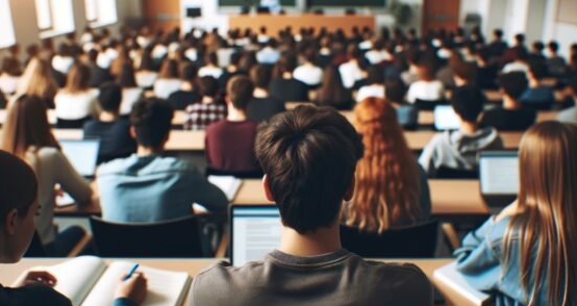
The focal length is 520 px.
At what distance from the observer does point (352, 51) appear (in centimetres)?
818

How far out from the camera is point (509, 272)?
5.27 ft

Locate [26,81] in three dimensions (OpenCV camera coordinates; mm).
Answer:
(-2764, -753, 5570)

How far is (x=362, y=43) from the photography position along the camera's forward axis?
10935 mm

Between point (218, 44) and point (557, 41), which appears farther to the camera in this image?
point (557, 41)

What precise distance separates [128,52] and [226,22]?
8140mm

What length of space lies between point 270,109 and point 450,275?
124 inches

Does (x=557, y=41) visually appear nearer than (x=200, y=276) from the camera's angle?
No

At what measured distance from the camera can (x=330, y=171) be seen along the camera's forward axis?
1066 millimetres

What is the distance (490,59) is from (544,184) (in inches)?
344

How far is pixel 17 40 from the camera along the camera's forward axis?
10054mm

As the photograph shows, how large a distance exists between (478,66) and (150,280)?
7527mm

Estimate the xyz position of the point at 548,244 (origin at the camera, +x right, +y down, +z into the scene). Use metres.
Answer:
(0.77, 0.27, 1.52)

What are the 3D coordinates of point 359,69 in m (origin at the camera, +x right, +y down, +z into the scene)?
(1.03, -1.21, 7.52)

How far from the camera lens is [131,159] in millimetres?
2480

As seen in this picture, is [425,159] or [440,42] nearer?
[425,159]

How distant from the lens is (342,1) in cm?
1641

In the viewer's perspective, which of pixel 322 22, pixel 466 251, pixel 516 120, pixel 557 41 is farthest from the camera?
pixel 322 22

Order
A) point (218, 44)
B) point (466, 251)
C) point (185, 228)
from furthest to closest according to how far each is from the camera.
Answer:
1. point (218, 44)
2. point (185, 228)
3. point (466, 251)

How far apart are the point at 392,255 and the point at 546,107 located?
4.53 m

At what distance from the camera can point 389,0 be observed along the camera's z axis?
16479 mm

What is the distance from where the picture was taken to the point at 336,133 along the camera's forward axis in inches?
42.7

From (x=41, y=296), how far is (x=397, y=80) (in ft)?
13.7
